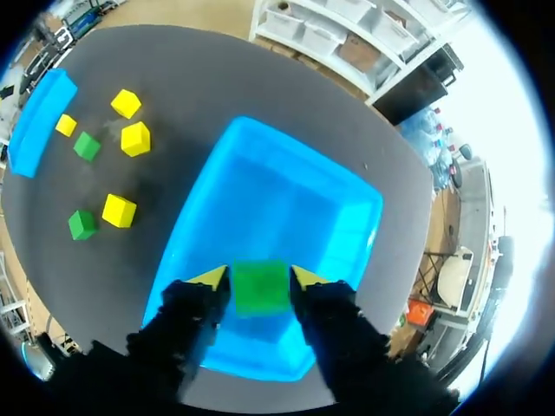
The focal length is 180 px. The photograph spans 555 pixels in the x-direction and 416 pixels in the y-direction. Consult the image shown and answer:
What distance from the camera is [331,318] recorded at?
0.207ft

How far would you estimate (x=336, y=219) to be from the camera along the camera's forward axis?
22.0 centimetres

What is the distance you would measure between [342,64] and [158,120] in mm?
1444

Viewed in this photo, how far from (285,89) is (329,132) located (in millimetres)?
92

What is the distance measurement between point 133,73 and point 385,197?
48.3 centimetres

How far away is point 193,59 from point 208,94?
95 mm

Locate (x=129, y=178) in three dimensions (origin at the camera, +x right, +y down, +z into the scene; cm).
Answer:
(-17.5, -3.0, 18.6)

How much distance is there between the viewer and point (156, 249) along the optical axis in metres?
0.184

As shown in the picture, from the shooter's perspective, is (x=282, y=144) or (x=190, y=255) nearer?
(x=282, y=144)

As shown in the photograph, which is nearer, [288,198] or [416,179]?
[288,198]

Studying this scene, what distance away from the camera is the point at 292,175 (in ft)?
0.655

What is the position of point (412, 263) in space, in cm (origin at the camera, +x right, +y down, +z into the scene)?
(27.8, 11.6, 25.3)

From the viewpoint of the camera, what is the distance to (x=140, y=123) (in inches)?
6.62

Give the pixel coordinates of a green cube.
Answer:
[261, 289]

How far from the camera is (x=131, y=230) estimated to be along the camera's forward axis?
0.180 m

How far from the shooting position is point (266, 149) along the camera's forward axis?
0.561 ft

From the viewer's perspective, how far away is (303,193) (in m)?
0.216

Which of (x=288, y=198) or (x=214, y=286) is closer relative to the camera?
(x=214, y=286)
